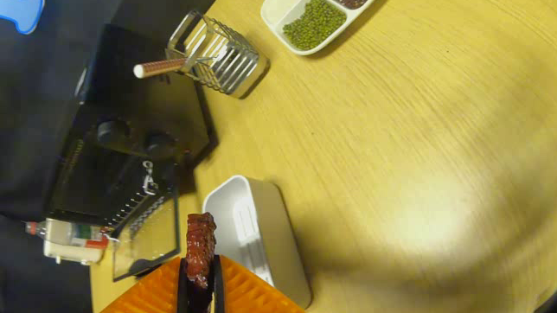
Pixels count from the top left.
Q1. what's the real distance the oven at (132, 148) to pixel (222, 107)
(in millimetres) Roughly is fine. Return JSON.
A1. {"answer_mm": 143}

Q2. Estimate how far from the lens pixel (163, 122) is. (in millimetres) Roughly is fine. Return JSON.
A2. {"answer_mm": 311}

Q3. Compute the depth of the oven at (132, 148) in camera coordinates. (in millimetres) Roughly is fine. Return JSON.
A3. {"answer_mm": 313}

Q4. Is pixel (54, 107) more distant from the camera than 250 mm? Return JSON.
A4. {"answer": true}

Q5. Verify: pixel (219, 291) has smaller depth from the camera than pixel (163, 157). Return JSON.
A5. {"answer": true}

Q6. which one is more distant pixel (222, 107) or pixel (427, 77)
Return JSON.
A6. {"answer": "pixel (222, 107)"}

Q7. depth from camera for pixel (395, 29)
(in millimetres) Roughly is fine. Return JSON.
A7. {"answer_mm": 219}

